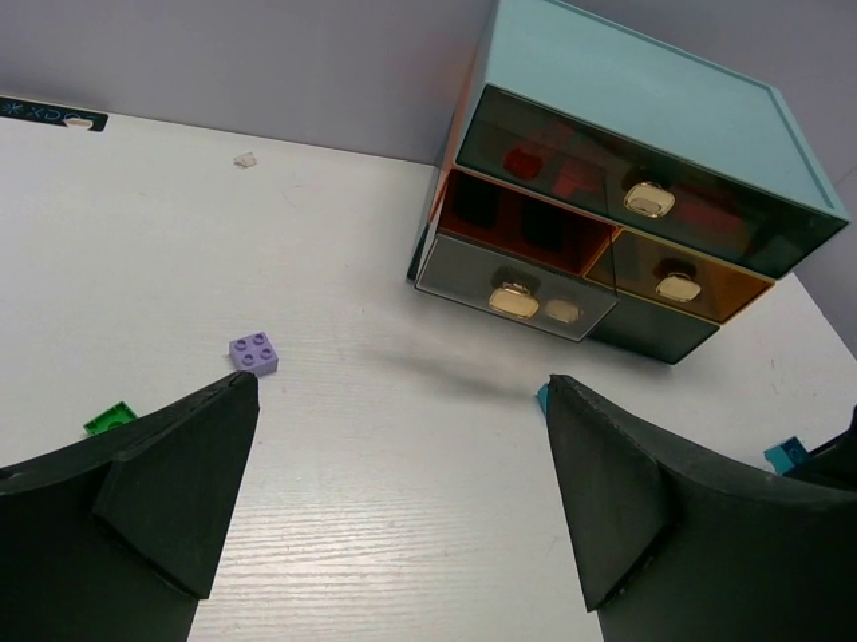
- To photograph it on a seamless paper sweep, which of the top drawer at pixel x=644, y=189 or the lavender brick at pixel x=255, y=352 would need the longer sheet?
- the top drawer
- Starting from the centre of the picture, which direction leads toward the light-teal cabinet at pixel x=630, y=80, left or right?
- right
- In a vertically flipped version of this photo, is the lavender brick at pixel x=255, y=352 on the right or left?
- left
